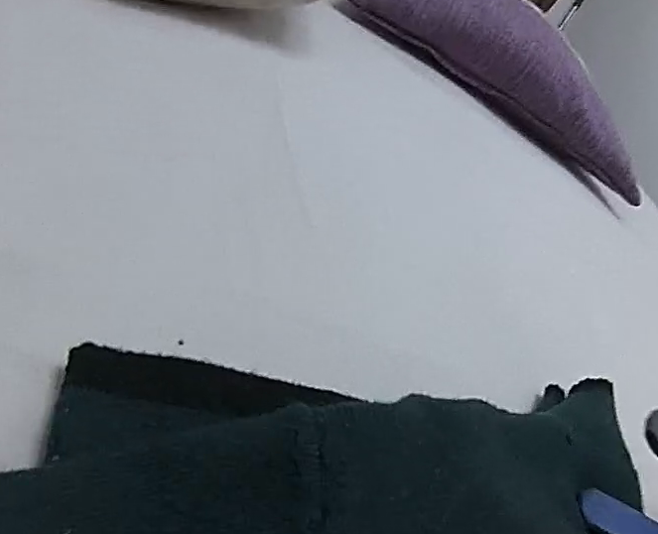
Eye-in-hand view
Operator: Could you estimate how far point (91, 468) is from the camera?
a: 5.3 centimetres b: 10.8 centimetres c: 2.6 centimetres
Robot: b
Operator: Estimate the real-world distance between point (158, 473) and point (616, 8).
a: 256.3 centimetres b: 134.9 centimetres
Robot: a
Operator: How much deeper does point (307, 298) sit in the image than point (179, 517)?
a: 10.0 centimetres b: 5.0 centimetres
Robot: a
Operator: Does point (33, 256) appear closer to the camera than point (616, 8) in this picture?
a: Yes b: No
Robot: a
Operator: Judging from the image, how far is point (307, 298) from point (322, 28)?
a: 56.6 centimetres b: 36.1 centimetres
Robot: b
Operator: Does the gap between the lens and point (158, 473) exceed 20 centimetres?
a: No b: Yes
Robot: a
